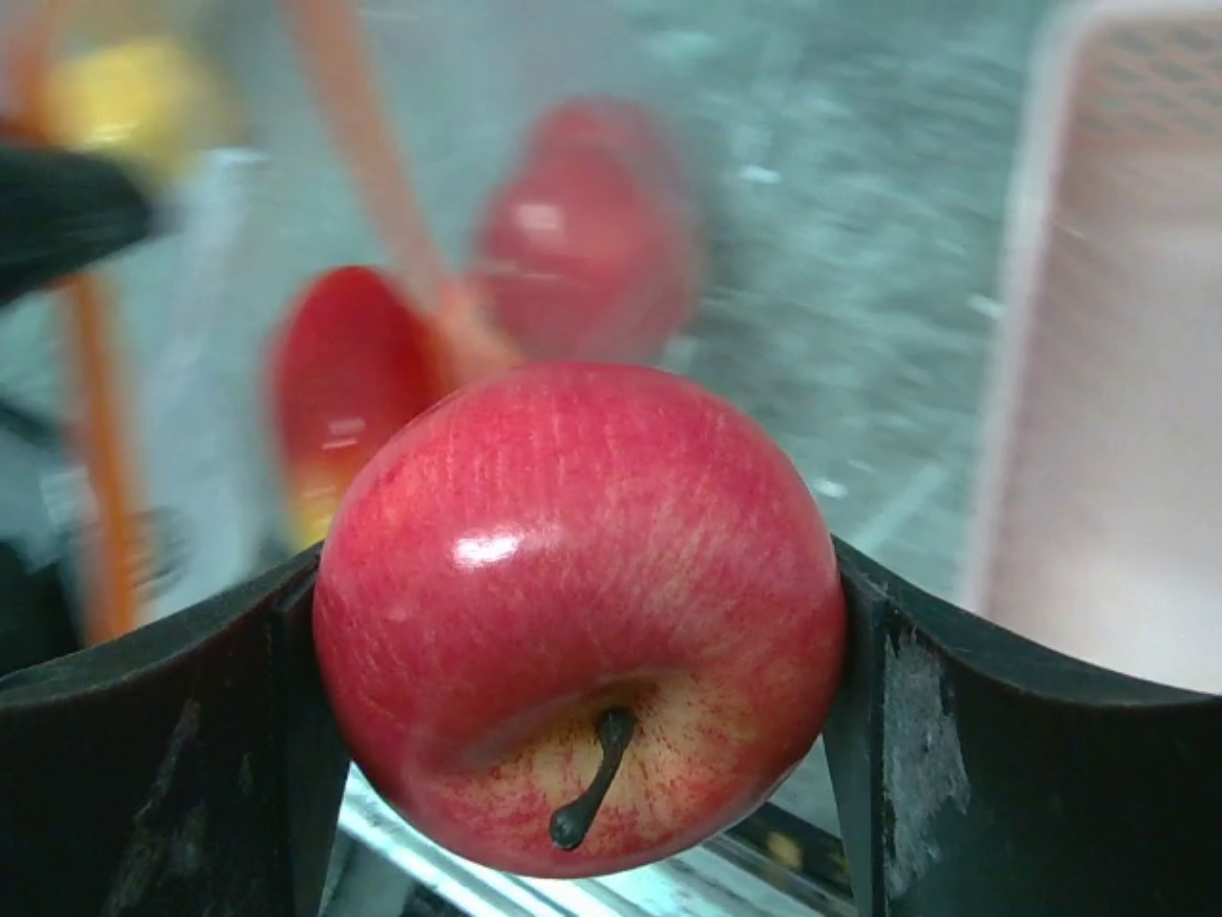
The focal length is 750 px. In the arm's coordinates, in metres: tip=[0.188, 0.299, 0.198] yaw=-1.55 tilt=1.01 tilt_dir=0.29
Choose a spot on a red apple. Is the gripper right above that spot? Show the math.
Red apple: at (573, 575)
Spot straight below the gripper: (609, 537)
Gap right in the image ≈ 0.020 m, ignoring height (the point only appears left of the landing spot because of the viewpoint)
Gap up in the image ≈ -0.002 m
Image right, in the arm's axes = (cos(yaw), sin(yaw)) = (cos(-1.55), sin(-1.55)) = (0.021, -1.000)
Image up, in the arm's axes = (-sin(yaw), cos(yaw)) = (1.000, 0.021)
Move = gap right × image right + gap up × image up = 0.020 × (0.021, -1.000) + (-0.002) × (1.000, 0.021) = (-0.002, -0.020) m
Target = tip + move = (0.188, 0.299) + (-0.002, -0.020) = (0.186, 0.279) m
Distance to move = √((-0.002)² + (-0.020)²) = 0.02010 m
Lined up (within 0.02 m)? 0.02010 ≥ 0.02, so no
